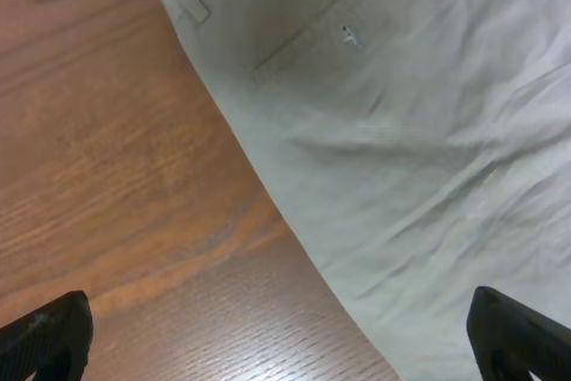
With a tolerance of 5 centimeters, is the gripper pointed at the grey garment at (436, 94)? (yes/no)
no
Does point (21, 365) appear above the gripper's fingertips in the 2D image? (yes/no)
No.
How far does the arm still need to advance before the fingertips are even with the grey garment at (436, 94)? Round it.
That'd be 18 centimeters.
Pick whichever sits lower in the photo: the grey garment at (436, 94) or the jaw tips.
In the photo, the jaw tips appear lower than the grey garment at (436, 94).
